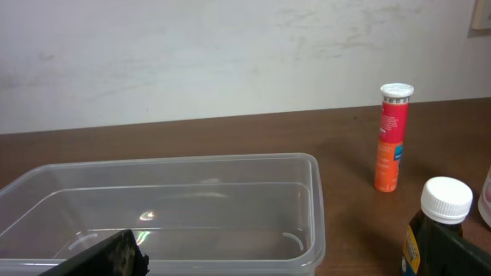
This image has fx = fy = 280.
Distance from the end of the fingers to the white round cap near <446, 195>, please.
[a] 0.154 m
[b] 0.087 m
a
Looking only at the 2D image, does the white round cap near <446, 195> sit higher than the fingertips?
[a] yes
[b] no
a
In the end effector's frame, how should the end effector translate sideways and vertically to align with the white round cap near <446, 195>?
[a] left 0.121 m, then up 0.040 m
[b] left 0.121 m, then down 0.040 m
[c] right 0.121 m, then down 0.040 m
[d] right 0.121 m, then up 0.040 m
c
